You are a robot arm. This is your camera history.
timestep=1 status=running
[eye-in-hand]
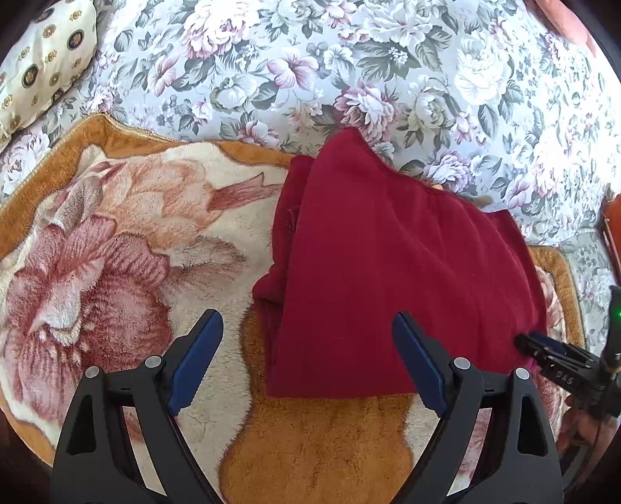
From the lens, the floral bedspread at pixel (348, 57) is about 22.6 centimeters away.
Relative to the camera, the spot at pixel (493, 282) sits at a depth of 21.5 centimeters.
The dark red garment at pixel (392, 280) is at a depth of 18.5 centimeters.
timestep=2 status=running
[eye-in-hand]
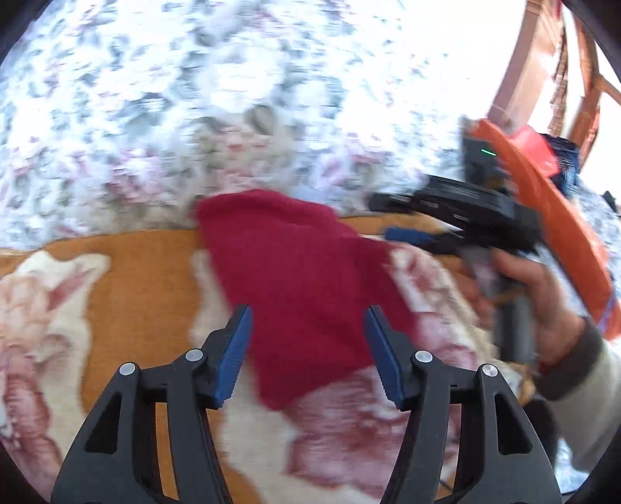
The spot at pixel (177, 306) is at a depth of 24.1 centimeters.
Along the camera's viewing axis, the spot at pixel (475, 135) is 41.9 centimeters out.
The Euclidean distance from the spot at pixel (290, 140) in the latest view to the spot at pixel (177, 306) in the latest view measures 27.9 centimeters.
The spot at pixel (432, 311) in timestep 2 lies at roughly 31.9 centimeters from the camera.
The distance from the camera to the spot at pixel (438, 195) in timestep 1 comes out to 26.0 centimeters.
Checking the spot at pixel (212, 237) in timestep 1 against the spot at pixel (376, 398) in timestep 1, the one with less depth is the spot at pixel (376, 398) in timestep 1.
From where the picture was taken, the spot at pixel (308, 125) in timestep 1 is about 28.2 centimeters away.
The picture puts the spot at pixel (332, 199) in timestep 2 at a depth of 41.0 centimeters.
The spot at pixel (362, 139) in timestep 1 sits 21.9 centimeters from the camera.
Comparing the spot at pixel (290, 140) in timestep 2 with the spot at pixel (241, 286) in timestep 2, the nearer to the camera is the spot at pixel (241, 286) in timestep 2.
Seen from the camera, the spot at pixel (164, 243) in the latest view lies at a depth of 30.0 centimeters.
